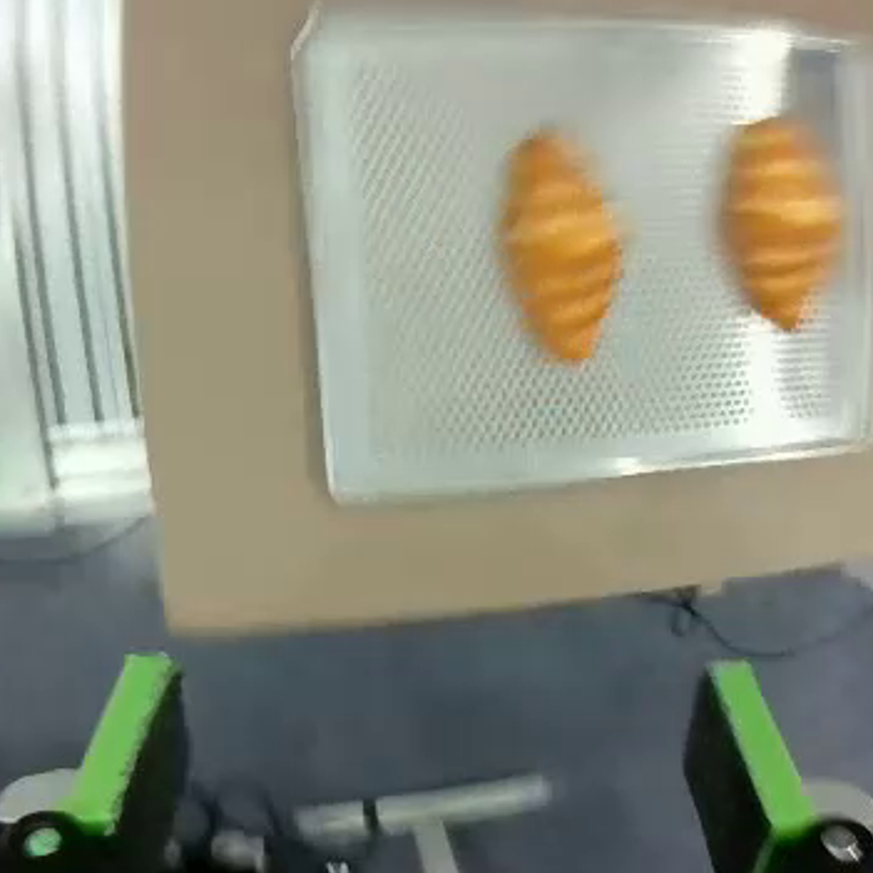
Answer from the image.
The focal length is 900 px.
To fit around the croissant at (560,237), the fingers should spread 6.9 centimeters.
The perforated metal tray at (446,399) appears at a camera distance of 57.1 centimeters.
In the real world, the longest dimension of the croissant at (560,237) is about 14.0 centimeters.
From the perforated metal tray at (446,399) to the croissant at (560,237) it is 12.7 centimeters.
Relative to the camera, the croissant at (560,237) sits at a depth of 51.6 centimeters.
